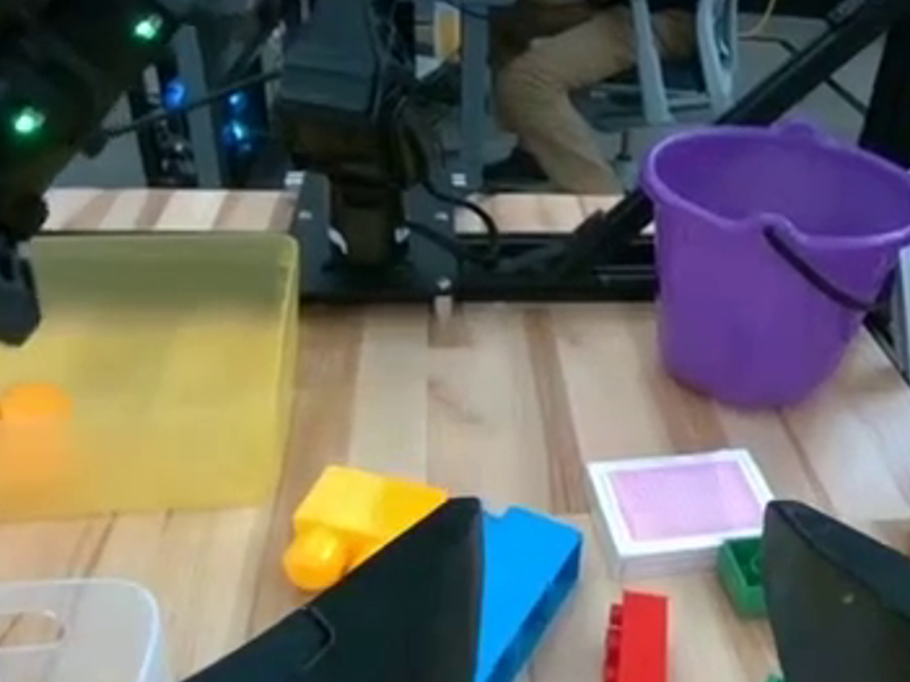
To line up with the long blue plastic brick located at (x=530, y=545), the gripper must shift left.
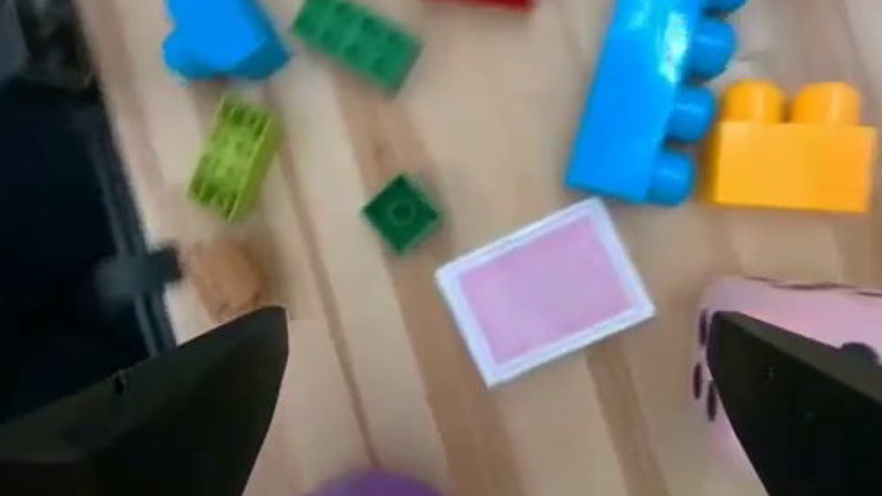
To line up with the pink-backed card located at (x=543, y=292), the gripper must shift right.
